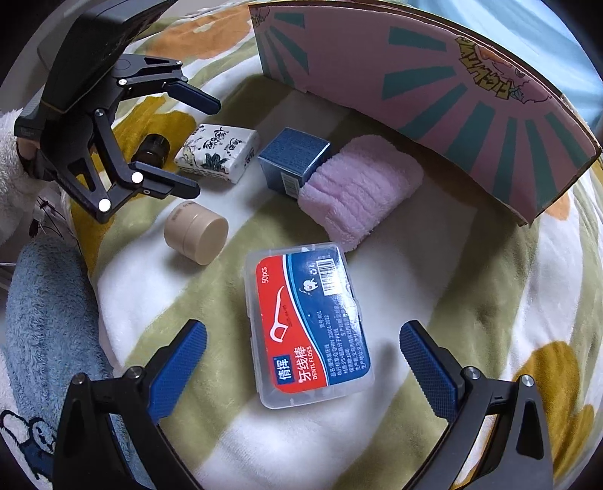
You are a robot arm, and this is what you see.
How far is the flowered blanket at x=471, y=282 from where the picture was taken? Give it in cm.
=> about 12.6 centimetres
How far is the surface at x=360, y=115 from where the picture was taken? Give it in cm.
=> about 17.6 centimetres
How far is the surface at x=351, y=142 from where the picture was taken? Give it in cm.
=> about 13.8 centimetres
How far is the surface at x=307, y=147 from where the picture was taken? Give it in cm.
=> about 13.7 centimetres
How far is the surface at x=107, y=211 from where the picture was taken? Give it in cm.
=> about 9.1 centimetres
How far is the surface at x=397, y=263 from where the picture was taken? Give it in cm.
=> about 13.6 centimetres
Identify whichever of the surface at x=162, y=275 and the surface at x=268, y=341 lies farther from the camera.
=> the surface at x=162, y=275
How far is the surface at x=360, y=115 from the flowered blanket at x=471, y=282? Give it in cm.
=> about 16.6 centimetres
